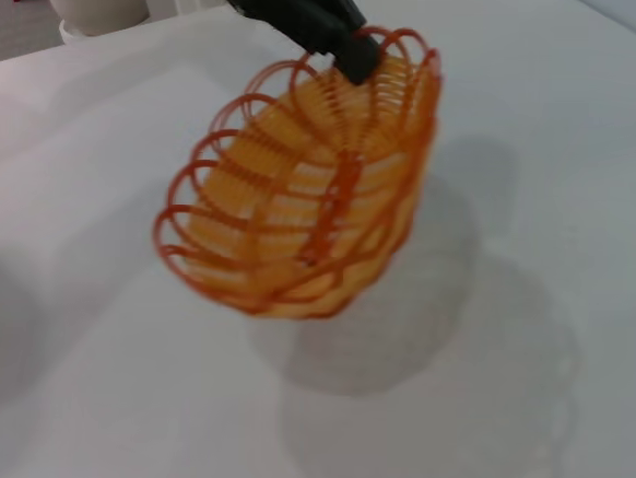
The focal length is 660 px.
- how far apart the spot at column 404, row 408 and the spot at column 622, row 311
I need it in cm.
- 12.3 centimeters
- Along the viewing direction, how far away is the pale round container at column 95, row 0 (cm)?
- 170.7 centimeters
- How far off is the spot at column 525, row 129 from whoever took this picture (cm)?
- 46.4 centimeters
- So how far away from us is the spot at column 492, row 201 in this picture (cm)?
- 41.2 centimeters
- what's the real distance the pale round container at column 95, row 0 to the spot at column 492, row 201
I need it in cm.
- 157.4 centimeters
